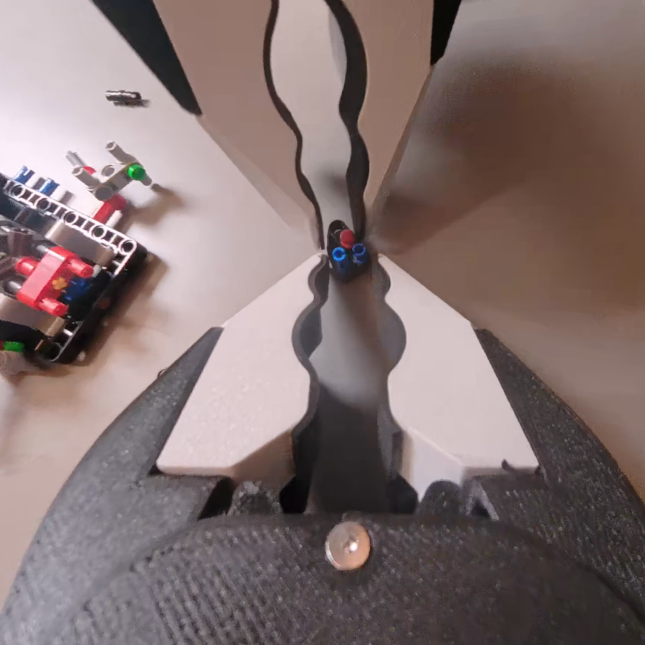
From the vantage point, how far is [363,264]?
147 mm

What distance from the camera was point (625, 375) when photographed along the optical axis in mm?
132

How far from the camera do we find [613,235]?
0.142 m

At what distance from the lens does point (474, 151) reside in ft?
0.520

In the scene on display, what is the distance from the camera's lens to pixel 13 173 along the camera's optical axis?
0.186 m

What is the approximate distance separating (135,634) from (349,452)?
0.098 metres

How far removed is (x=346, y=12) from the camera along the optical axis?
8.4 cm

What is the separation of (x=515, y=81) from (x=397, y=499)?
0.194 meters

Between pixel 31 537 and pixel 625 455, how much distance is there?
0.214 m

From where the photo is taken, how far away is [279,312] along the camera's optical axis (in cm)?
10.2

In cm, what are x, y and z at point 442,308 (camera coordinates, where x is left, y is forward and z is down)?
(-3.4, 10.1, -0.5)

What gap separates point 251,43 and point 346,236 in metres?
0.070

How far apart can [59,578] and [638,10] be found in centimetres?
29.5

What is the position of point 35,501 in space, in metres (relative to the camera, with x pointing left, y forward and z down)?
(0.104, 0.151, 0.064)

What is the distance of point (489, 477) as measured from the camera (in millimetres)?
63

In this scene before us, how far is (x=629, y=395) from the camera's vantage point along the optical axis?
13.0cm

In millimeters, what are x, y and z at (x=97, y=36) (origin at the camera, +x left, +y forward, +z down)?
(121, 200, -158)

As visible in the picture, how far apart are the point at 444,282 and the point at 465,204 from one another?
0.038 m
